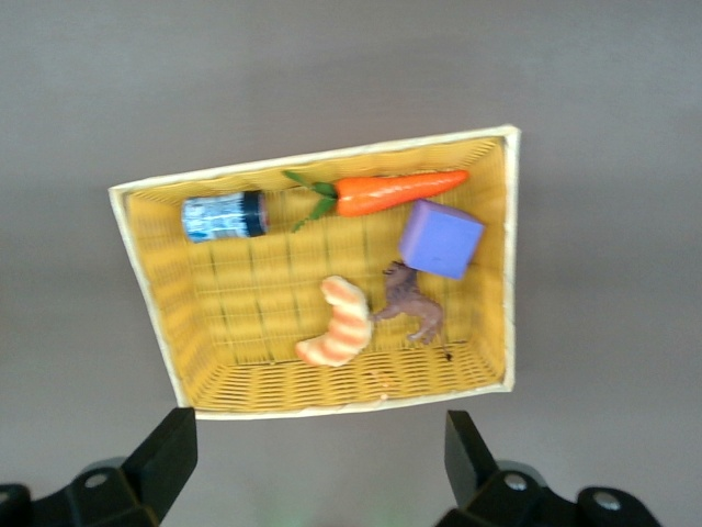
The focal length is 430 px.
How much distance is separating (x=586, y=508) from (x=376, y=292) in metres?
0.42

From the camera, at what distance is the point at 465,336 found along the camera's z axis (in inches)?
20.66

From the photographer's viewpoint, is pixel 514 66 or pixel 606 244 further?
pixel 606 244

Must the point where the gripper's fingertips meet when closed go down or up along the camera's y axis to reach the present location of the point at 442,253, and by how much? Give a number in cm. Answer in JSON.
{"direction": "up", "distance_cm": 7.2}

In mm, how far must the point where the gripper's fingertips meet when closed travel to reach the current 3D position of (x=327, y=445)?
463

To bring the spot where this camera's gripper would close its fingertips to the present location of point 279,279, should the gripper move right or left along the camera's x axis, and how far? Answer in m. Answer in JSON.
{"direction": "left", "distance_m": 0.077}

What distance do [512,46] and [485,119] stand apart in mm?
74

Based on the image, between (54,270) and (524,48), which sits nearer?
(524,48)

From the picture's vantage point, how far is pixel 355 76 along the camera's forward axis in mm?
435

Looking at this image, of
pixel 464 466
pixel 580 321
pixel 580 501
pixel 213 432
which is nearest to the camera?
pixel 580 501

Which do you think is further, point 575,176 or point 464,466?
point 575,176

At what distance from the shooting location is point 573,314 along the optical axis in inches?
20.62

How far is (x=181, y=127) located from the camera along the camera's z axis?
0.45m

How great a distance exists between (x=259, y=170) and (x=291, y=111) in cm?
8.8

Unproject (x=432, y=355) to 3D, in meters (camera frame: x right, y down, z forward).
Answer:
(0.097, 0.110, 0.521)

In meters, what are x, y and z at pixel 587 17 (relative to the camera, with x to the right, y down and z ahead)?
(0.234, -0.249, 0.421)

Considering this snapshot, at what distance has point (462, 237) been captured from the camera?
1.395 feet

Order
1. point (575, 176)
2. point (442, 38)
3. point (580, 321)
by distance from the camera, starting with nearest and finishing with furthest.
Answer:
1. point (442, 38)
2. point (575, 176)
3. point (580, 321)

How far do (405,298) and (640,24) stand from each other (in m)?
0.37

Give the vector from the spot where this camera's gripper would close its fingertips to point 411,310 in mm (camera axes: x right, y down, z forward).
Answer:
(77, -9, 320)

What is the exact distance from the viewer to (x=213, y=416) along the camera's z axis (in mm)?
501

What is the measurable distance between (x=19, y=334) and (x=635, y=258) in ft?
2.49

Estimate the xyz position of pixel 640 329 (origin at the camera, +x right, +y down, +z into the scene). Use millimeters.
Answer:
(362, 82, 531)

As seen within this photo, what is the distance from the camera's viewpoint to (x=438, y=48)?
16.86 inches

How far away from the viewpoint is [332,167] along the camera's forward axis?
0.41 m

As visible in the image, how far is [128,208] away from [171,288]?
0.334 ft

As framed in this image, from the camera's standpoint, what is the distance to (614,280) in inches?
20.09
